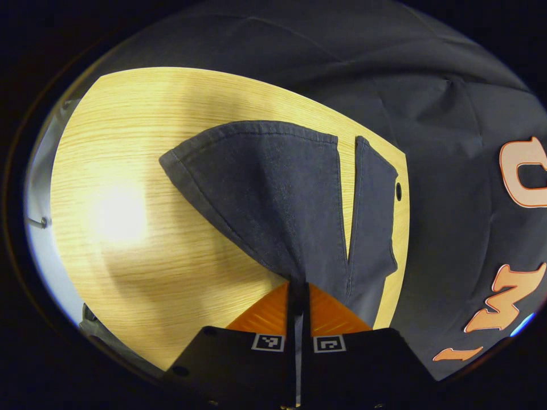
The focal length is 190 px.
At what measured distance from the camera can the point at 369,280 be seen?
314mm

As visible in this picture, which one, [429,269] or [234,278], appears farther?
[429,269]

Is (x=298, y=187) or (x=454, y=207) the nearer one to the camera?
(x=298, y=187)

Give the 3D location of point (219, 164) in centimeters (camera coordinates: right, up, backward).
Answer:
(-4.7, 3.9, -14.9)

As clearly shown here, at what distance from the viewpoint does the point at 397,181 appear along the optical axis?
460 mm

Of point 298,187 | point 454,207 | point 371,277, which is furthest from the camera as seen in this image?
point 454,207

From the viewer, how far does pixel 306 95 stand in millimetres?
662

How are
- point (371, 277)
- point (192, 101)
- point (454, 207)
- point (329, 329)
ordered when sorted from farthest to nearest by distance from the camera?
1. point (454, 207)
2. point (371, 277)
3. point (192, 101)
4. point (329, 329)

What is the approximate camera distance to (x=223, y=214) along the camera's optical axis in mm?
152

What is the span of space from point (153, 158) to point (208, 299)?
147 mm

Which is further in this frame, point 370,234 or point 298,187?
point 370,234

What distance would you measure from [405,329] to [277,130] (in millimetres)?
1050

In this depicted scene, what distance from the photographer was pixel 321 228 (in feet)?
0.743

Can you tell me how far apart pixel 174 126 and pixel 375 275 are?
17.55 inches

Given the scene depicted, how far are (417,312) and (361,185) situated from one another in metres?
0.766

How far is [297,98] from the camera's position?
217 millimetres

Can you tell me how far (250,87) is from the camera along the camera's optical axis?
0.172m

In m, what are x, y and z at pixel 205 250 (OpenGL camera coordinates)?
(-0.060, -0.043, -0.146)

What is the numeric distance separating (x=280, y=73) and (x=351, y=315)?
0.716 m

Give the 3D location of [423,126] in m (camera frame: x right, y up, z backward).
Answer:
(0.597, 0.380, -0.491)

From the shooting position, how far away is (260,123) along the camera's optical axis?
16.9 cm

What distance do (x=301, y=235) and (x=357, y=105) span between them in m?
0.730

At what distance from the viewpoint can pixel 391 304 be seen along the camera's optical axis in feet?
1.665
